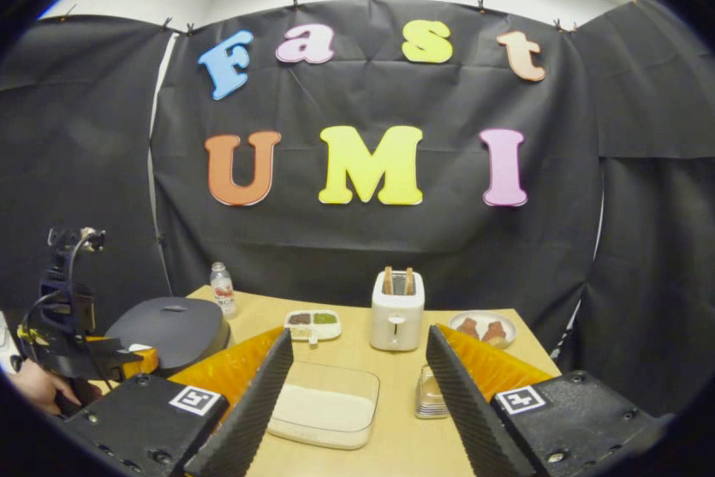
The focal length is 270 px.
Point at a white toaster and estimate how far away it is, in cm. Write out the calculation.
Pixel: (396, 307)
Endpoints: (371, 310), (422, 311)
Size in the image = sqrt((422 - 371)^2 + (311 - 310)^2) = 51 px
Physical size: about 11.8 cm
Distance from the camera = focal length * physical size / size in the image = 270 * 11.8 / 51 = 62.5 cm
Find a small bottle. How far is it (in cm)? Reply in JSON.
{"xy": [220, 277], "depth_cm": 70.6}
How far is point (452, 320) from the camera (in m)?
0.725
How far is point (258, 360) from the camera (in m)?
0.109
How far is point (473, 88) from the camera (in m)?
0.845
